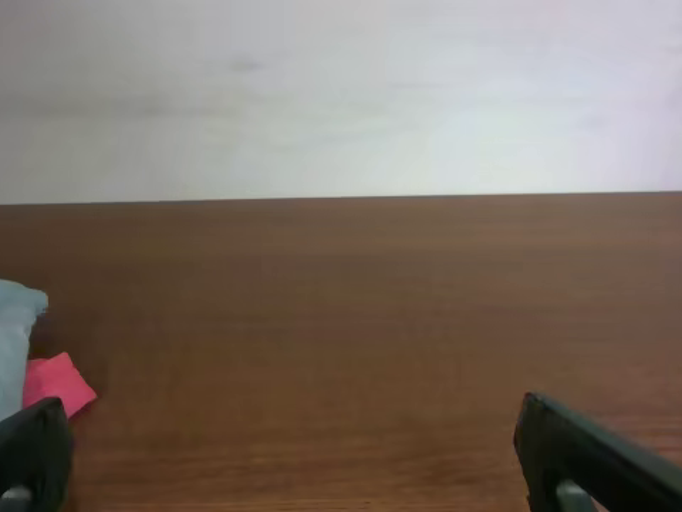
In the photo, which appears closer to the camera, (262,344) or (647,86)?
(262,344)

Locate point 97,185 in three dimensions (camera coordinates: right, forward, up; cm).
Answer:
(-32.3, 58.1, 9.3)

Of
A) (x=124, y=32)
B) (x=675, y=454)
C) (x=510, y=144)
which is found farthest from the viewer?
(x=510, y=144)

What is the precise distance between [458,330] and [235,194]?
13.86 inches

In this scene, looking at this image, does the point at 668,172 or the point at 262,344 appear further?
the point at 668,172

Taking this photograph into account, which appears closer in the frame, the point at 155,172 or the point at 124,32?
the point at 124,32

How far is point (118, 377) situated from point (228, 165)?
336 mm

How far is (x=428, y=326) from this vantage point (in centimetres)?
39.9

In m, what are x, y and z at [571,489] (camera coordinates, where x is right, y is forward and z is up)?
(0.041, 0.086, -0.042)

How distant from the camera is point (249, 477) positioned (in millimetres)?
266

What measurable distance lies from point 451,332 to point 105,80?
477 mm

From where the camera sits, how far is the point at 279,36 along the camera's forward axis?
52.4 cm

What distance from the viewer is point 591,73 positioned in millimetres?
588

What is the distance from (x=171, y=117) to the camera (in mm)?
551

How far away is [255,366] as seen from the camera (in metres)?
0.34

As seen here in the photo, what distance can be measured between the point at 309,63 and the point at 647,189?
497mm

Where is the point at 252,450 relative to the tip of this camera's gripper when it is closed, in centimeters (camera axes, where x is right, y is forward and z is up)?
(-4.5, 18.7, -8.7)

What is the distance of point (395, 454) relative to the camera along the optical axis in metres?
0.29

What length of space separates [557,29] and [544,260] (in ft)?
0.91

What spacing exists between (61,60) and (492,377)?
0.56 metres

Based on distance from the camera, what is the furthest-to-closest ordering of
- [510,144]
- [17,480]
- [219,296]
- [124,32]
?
[510,144] > [124,32] > [219,296] > [17,480]

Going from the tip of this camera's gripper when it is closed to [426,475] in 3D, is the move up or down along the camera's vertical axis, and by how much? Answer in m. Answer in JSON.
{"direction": "down", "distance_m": 0.095}

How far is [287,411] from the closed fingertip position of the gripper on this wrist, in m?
0.23

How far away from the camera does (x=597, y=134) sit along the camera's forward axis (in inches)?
24.70

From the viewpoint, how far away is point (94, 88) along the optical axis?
1.720ft

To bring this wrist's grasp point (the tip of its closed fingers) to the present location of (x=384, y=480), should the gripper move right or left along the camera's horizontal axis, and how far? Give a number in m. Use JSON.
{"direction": "right", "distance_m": 0.035}

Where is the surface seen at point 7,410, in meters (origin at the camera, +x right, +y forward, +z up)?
(-0.196, 0.252, -0.091)
